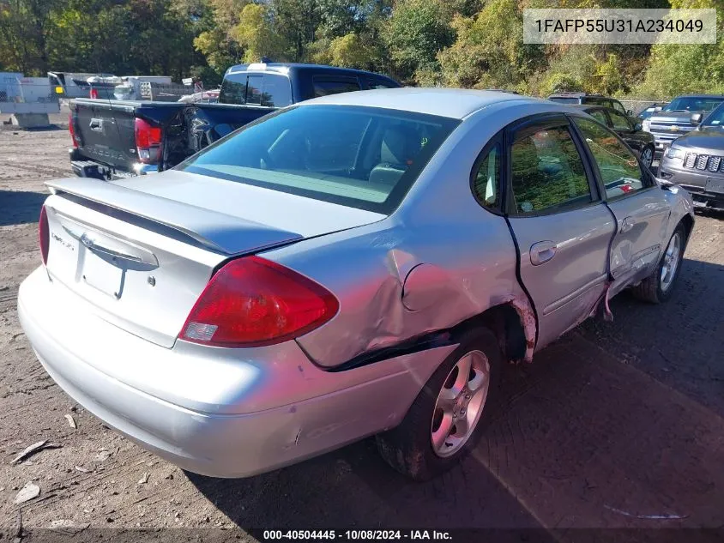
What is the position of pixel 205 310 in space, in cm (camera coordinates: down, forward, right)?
(13, 197, -53)

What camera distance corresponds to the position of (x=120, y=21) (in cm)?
4930

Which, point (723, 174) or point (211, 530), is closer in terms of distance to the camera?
point (211, 530)

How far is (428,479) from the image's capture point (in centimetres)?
266

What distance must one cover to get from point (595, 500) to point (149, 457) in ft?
6.87

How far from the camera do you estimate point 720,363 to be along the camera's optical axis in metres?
3.97

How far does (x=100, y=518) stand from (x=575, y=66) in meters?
30.0

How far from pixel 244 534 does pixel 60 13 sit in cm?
5604

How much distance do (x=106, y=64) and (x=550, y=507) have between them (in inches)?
2190

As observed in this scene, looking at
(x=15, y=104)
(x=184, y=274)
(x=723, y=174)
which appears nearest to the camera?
(x=184, y=274)

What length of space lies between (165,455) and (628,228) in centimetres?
313

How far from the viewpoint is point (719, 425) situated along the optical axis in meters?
3.27

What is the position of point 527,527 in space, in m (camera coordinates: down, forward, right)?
(1.08, 2.46, 0.70)

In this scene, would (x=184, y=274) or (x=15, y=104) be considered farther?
(x=15, y=104)

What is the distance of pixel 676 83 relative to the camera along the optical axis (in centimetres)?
2360

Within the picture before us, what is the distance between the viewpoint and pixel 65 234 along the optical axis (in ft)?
8.51

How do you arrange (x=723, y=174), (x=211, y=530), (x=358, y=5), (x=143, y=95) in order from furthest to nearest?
(x=358, y=5)
(x=143, y=95)
(x=723, y=174)
(x=211, y=530)

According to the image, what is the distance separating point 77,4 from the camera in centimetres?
4883

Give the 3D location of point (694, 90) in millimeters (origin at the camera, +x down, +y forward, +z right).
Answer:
(-7157, 23041, 13146)

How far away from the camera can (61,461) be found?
2.74 meters

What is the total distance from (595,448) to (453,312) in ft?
4.06

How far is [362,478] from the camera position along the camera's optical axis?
107 inches

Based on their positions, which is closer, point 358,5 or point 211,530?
point 211,530
